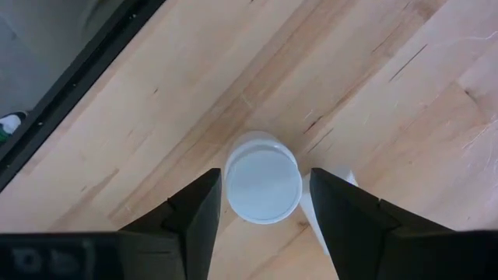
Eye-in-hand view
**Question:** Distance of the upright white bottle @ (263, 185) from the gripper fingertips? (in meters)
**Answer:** The fingertips are 0.006 m from the upright white bottle @ (263, 185).

